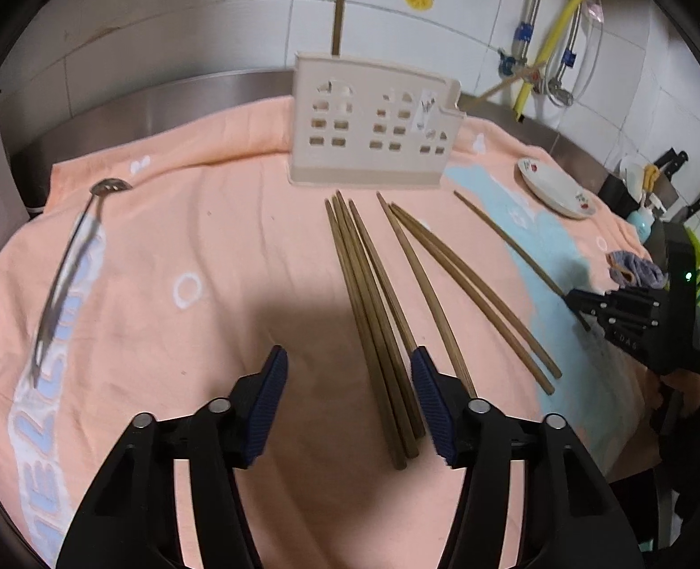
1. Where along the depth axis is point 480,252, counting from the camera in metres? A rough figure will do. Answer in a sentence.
Point 480,252 sits about 0.26 m away.
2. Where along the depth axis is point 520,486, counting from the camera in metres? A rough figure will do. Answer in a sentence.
Point 520,486 sits about 0.12 m away.
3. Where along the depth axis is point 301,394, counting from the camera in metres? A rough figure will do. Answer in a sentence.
Point 301,394 sits about 0.15 m away.
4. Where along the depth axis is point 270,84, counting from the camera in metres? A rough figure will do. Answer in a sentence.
Point 270,84 sits about 0.27 m away.
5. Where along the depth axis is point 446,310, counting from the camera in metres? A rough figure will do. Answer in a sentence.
Point 446,310 sits about 0.20 m away.
